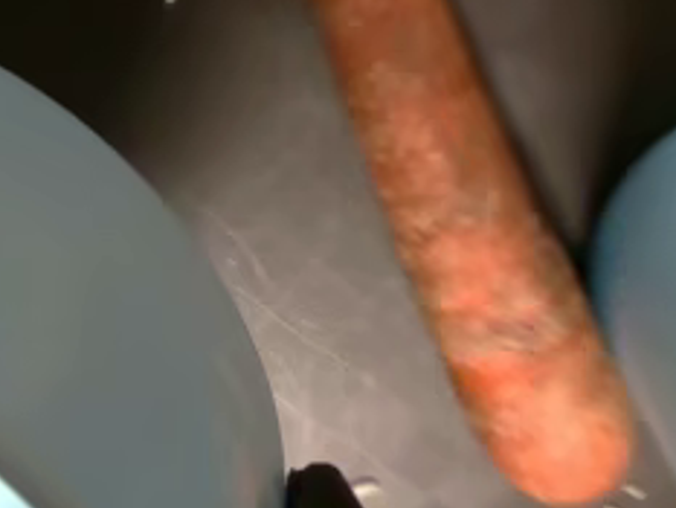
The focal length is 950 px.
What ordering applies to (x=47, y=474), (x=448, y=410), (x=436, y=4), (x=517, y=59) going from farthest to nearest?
(x=448, y=410) → (x=517, y=59) → (x=436, y=4) → (x=47, y=474)

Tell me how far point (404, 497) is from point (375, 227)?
5.8 centimetres

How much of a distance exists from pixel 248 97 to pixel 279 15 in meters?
0.01

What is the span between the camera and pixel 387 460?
0.612 ft

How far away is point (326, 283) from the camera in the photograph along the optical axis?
0.556 ft

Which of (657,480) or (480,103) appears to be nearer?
(480,103)

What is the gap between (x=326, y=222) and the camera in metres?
0.17

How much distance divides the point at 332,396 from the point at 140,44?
0.07 meters

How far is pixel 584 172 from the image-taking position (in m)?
0.17

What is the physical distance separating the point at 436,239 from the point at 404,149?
0.01 metres

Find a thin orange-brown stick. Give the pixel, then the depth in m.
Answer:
[445,207], 0.145 m

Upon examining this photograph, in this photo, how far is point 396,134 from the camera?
5.58 inches

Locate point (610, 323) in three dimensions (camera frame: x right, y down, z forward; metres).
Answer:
(0.044, 0.011, 0.161)

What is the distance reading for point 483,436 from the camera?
164mm

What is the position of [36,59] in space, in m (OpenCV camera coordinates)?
(-0.049, -0.031, 0.146)

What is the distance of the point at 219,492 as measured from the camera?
0.07 metres

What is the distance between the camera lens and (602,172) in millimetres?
169

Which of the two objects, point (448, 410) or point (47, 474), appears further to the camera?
point (448, 410)
